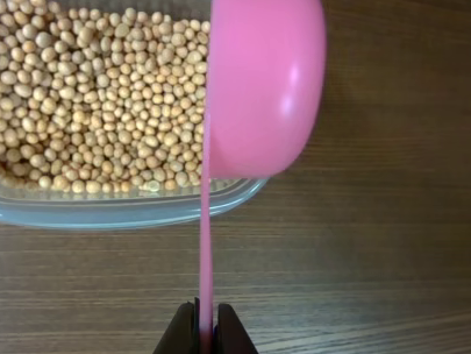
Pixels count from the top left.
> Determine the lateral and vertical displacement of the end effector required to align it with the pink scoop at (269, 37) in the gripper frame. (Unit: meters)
Right 0.017 m, up 0.065 m.
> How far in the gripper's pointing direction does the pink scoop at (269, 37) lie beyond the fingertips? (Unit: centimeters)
Approximately 3.6 cm.
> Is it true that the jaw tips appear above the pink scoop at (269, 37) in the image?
No.
